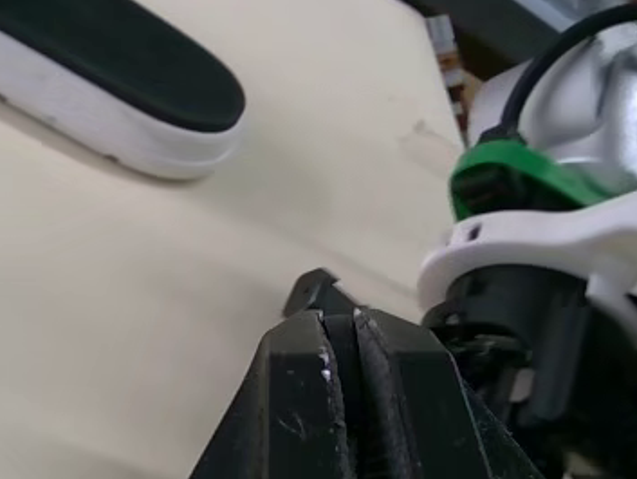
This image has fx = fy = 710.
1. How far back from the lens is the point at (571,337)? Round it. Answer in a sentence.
I'd say 16 cm.
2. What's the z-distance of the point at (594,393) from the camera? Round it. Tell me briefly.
Estimated at 15 cm.
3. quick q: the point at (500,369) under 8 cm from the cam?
no
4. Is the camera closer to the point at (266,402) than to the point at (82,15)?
yes
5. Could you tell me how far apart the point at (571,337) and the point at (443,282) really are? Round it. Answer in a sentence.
My estimate is 4 cm.
